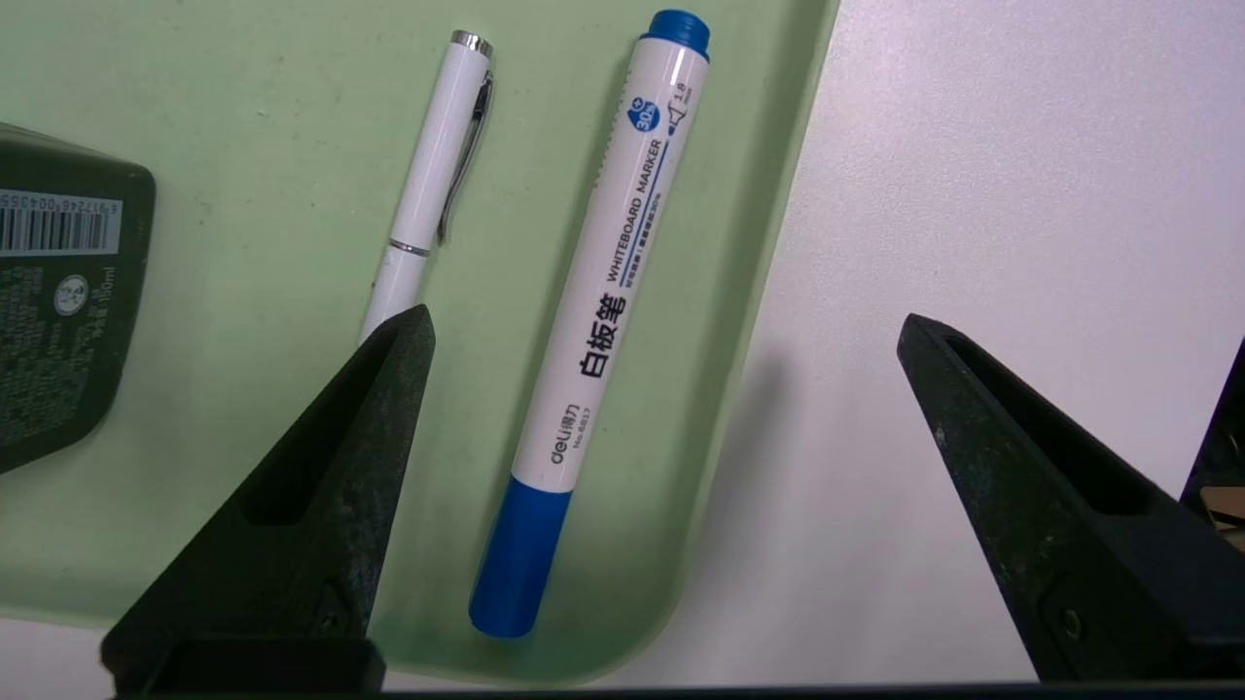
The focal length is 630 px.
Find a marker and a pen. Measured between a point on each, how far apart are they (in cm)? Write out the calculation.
Marker: pixel (612, 262), depth ≈ 13.2 cm
Pen: pixel (419, 175), depth ≈ 13.4 cm
Offset across the image ≈ 4.5 cm
Depth offset = 13.4 - 13.2 = 0.2 cm
Total distance = sqrt(offset across the image^2 + depth offset^2) = sqrt(4.5^2 + 0.2^2) = 4.5 cm
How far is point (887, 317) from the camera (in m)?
0.158
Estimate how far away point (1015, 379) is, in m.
0.097
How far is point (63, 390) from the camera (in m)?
0.124
